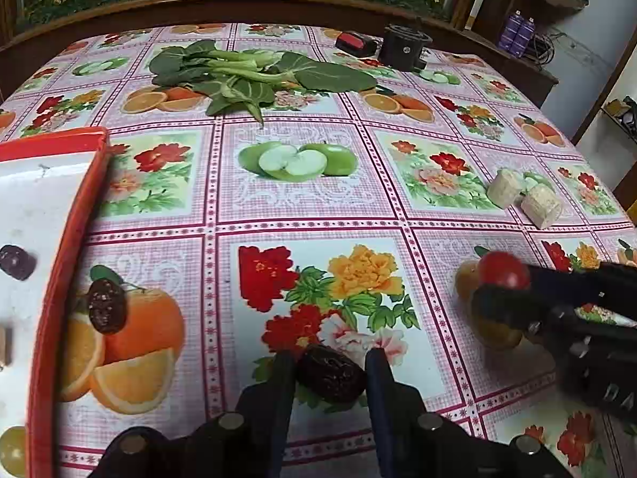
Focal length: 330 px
Operator: Suppose someone exchanges the positions of the tomato @ (505, 270) and the dark wrinkled date; where would the dark wrinkled date sit relative to the tomato @ (505, 270) in the photo, left or right?
Robot: right
Operator: Is it wrong to say that the tomato @ (505, 270) sits right of the dark wrinkled date from the camera's point of view?
Robot: no
